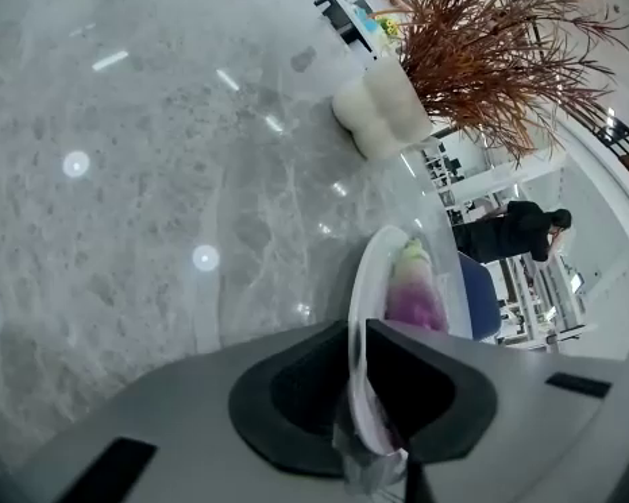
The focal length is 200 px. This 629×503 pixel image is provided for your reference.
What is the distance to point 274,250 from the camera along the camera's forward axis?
0.105 m

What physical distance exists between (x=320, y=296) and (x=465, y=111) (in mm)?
197

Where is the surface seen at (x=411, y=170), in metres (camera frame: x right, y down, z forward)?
(0.200, -0.170, 0.375)

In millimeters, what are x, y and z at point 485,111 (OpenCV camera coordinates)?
(145, -122, 113)

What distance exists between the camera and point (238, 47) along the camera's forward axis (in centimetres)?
10.7

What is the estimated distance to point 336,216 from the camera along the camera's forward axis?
5.83 inches

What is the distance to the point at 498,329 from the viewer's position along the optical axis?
47.0 cm

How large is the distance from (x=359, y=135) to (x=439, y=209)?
0.470m

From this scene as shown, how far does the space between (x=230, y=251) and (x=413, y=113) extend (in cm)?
18.5

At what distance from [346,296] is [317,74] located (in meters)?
0.231

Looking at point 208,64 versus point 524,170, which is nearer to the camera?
point 208,64

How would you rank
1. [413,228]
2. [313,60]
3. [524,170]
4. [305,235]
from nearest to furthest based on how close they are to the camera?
[305,235] → [313,60] → [413,228] → [524,170]

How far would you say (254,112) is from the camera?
11.1 centimetres

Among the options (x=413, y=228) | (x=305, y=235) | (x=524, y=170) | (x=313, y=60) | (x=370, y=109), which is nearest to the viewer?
(x=305, y=235)

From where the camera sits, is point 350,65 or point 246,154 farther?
point 350,65

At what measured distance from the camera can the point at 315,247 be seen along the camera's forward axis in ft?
0.413

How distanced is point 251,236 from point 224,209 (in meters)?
0.017

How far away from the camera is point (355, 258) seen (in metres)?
0.152

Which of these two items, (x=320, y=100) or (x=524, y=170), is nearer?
(x=320, y=100)

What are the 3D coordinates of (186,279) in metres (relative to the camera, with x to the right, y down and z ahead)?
(-0.048, 0.011, 0.074)

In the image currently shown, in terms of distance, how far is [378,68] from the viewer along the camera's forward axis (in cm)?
13.4

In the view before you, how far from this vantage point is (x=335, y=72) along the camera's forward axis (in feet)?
0.721

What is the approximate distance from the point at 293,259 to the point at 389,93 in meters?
0.162
